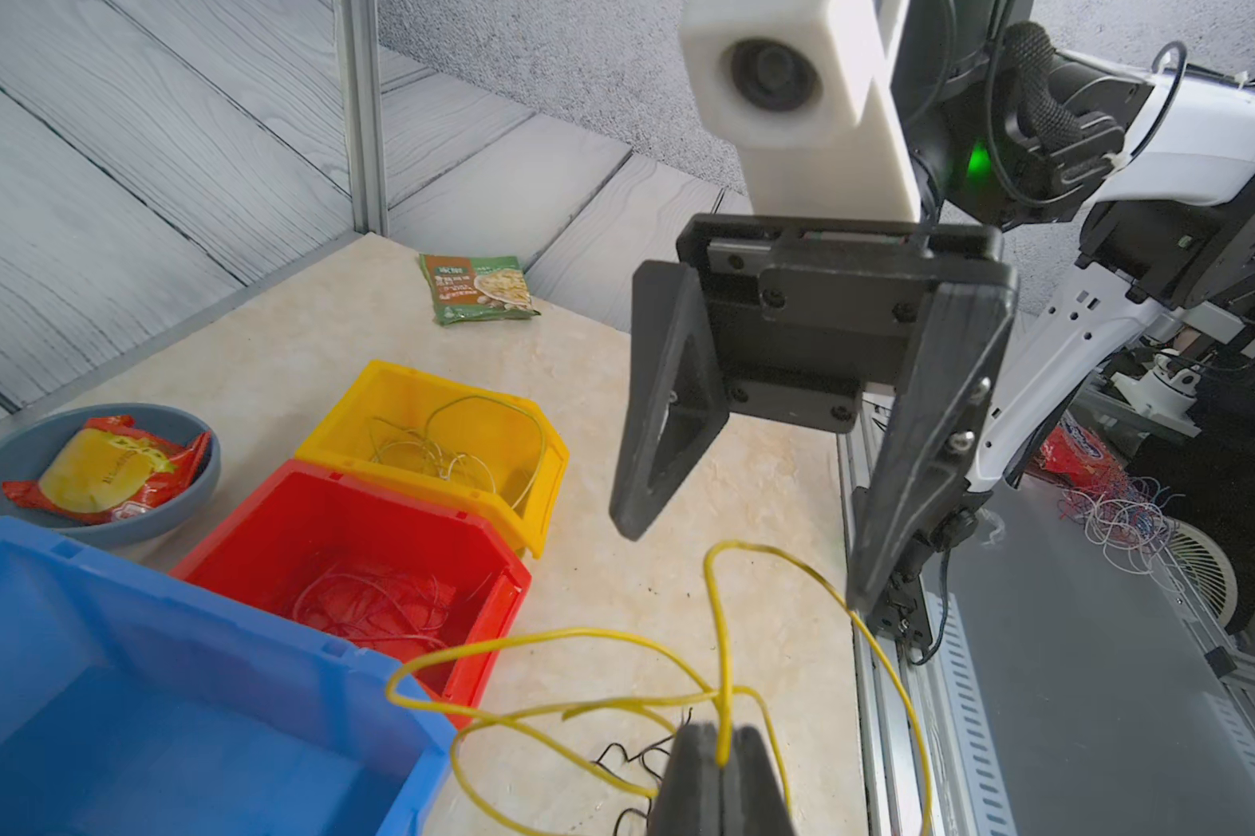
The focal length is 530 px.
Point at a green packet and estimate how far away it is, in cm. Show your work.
Pixel: (478, 285)
Edges: (432, 290), (526, 283)
Span in the image = √((526 - 432)² + (290 - 283)²) = 94 px
Actual span ≈ 11.7 cm
Distance = focal length × actual span / span in the image = 530 × 11.7 / 94 = 66.0 cm
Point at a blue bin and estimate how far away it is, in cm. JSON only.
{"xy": [153, 737], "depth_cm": 30.2}
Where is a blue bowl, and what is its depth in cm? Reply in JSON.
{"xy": [159, 521], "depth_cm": 35.1}
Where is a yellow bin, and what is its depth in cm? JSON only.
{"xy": [446, 441], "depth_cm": 49.6}
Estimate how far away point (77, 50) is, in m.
0.405
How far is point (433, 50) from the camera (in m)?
0.672
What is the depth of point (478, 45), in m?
0.663
